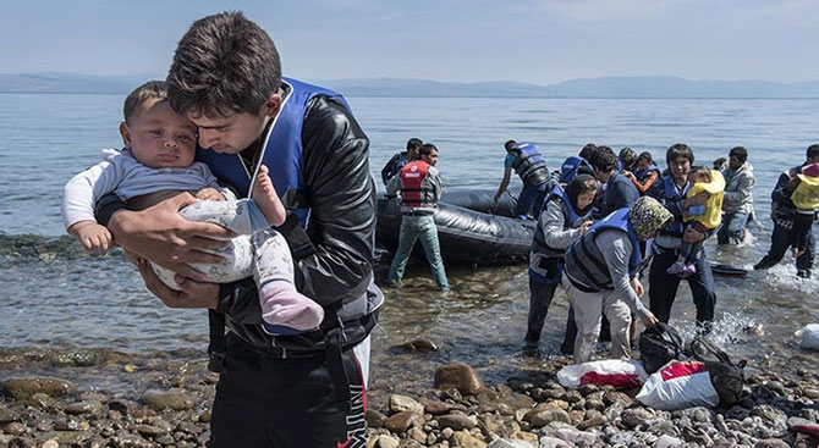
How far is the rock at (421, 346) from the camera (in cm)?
702.3
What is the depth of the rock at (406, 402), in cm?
522.3
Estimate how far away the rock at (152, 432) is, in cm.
480.5
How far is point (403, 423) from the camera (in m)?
4.895
